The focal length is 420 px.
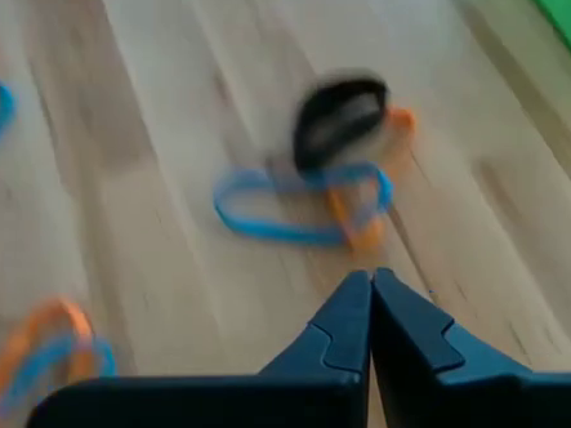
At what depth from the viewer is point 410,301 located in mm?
81

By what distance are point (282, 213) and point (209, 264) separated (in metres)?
0.039

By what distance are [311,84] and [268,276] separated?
10.0 centimetres

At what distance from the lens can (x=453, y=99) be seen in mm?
206

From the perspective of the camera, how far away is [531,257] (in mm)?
177

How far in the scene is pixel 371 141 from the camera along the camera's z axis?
198mm

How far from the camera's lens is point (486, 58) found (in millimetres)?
212

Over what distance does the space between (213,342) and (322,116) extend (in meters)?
0.110

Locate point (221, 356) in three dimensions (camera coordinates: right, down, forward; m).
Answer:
(-0.026, 0.058, 0.174)

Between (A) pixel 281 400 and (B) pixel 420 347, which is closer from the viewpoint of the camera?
(A) pixel 281 400

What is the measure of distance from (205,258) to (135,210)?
0.040 metres

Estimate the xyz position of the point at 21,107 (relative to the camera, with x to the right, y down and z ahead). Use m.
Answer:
(-0.128, -0.052, 0.219)

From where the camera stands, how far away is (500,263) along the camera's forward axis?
177mm

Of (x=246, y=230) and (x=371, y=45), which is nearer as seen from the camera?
(x=246, y=230)

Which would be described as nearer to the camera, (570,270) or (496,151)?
(570,270)

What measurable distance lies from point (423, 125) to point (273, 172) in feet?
0.254

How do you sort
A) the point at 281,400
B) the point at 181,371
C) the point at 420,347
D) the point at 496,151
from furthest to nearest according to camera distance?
the point at 496,151
the point at 181,371
the point at 420,347
the point at 281,400

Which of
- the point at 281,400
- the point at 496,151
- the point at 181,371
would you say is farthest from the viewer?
the point at 496,151

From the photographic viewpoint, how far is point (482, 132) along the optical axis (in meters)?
0.199

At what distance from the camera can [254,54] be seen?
0.727 ft

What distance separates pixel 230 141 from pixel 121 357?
0.345 ft

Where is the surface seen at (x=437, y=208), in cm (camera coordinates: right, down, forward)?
(7.1, -0.3, 18.8)

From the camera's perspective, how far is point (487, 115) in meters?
0.202
